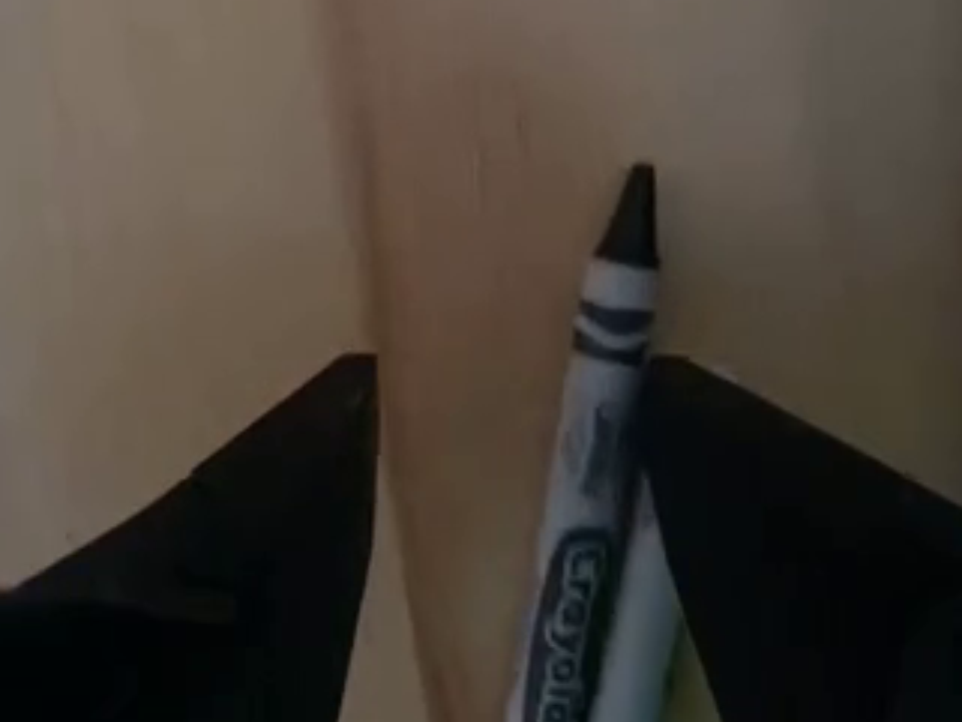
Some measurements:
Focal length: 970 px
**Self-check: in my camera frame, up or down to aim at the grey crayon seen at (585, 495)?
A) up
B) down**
B

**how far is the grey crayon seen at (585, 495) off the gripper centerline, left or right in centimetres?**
0.8 centimetres to the right

